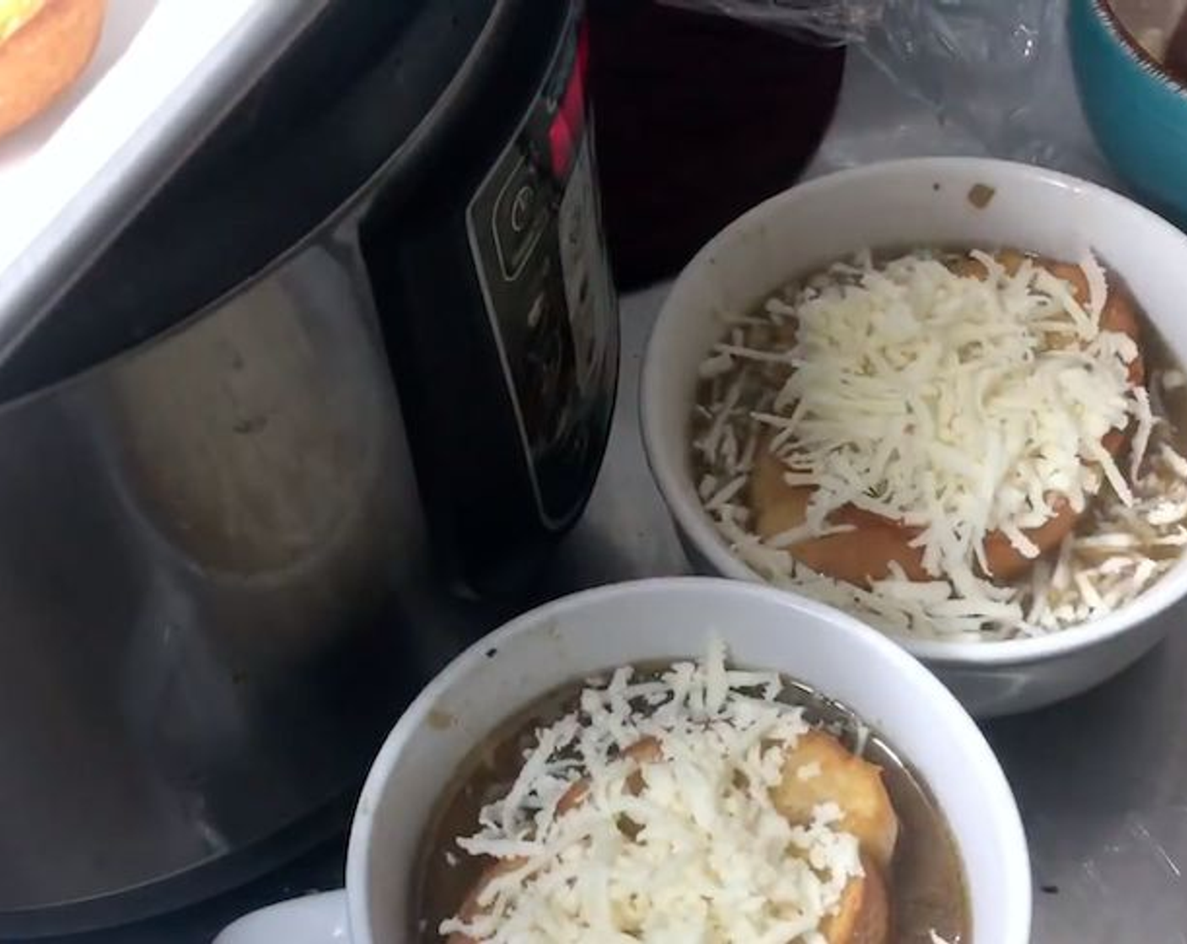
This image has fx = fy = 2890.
Camera-to-toasted bread slice in soup located at (892, 534) range? Measure in cm.
=> About 66 cm from the camera.
Camera-to-control button located at (519, 218) range? Measure in cm.
=> About 56 cm from the camera.
Camera-to-point (700, 429) range? Measure in cm.
=> About 70 cm from the camera.
